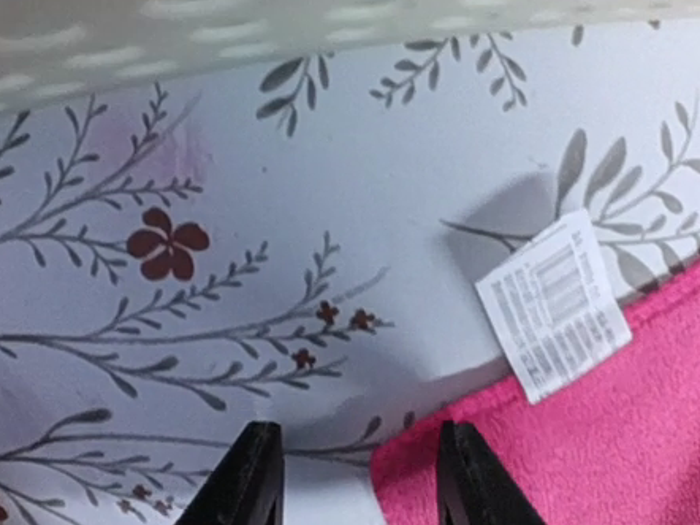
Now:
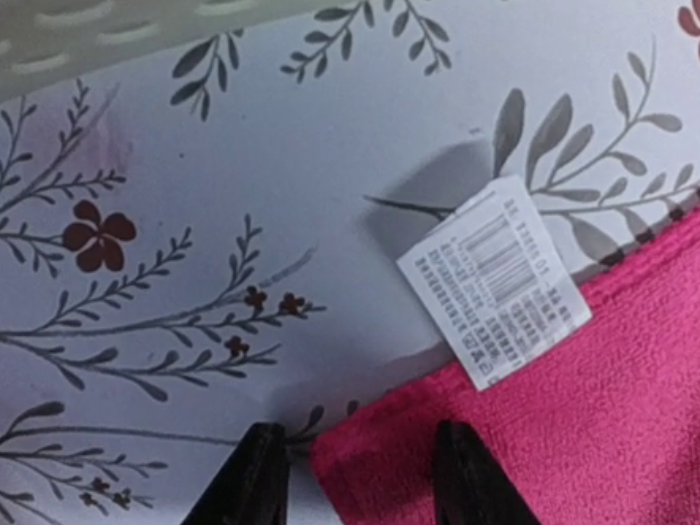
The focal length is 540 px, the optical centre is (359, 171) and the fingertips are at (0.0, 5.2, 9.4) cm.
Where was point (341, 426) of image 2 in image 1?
[398, 436]
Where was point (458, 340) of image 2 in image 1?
[517, 356]
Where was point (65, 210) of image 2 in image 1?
[133, 215]
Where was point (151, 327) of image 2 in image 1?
[216, 337]
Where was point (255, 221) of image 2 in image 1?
[334, 238]
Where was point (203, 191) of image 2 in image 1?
[284, 206]
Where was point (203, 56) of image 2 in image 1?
[292, 73]
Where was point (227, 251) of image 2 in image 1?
[303, 266]
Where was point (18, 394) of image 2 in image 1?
[60, 399]
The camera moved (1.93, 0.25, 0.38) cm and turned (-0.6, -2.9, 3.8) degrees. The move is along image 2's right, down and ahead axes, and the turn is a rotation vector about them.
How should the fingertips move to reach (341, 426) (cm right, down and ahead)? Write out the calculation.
Match in image 1: (398, 436)
Lens distortion: large, but it has little effect on this depth
Corrected for the turn = (398, 436) rotated by (0.6, 2.9, -3.8) degrees = (443, 426)
Disparity in x = 443 - 341 = 102 px
Pixels from centre = 443 - 359 = 84 px
Depth = (focal length * move right - pixels from centre * move ahead) / disparity = (540 * 1.93 - 84 * 0.38) / 102 = (1042.2 - 31.92) / 102 = 1010.28 / 102 = 9.9 cm
Right of the camera ≈ -0.4 cm
Down from the camera ≈ 5.0 cm
Offset = (right, down, depth) - fingertips = (-0.4, 5.0, 9.9) - (0.0, 5.2, 9.4) = (-0.4, -0.2, 0.5) cm
Between the fingers? maybe
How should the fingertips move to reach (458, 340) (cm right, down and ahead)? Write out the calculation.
Match in image 1: (517, 356)
Lens distortion: too large to triangulate
Estimated depth ≈ 9.4 cm
Right of the camera ≈ 1.8 cm
Down from the camera ≈ 3.1 cm
Offset = (right, down, depth) - fingertips = (1.8, 3.1, 9.4) - (0.0, 5.2, 9.4) = (1.8, -2.1, 0.0) cm
Between the fingers? no
